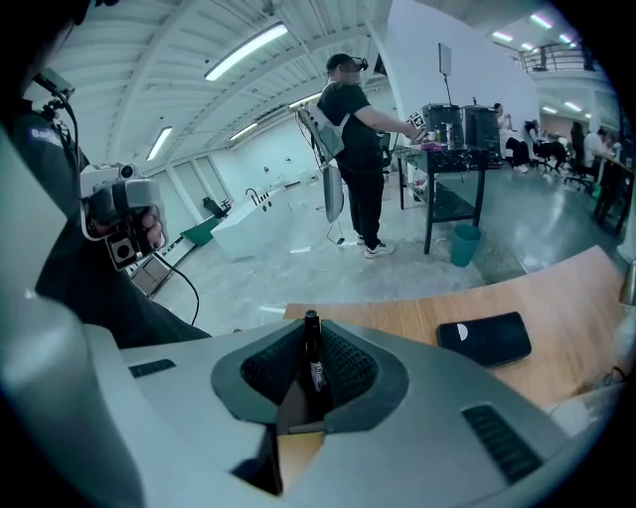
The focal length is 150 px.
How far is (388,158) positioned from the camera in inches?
110.30

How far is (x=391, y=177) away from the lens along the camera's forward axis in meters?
2.676

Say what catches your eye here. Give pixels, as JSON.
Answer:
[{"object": "black pen", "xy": [313, 370]}]

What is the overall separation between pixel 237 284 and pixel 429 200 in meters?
2.317

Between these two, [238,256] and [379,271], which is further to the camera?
[238,256]

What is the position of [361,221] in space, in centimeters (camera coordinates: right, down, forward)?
(43.0, -26.1, 131.7)

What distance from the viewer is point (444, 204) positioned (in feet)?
3.459

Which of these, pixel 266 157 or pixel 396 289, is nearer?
pixel 396 289

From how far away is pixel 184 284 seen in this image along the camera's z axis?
2.500 m

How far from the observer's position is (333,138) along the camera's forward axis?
2.800 feet

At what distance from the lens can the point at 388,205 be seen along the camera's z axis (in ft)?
7.113

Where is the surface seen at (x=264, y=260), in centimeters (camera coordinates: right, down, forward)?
(-72.0, 14.9, 214.6)

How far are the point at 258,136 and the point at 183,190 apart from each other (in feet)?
11.065

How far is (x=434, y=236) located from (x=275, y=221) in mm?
2519

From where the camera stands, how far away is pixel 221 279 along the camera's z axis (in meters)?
2.165

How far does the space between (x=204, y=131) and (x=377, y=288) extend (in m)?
5.600

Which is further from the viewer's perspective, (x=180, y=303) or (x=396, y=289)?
(x=180, y=303)

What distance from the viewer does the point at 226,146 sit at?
490.3 centimetres
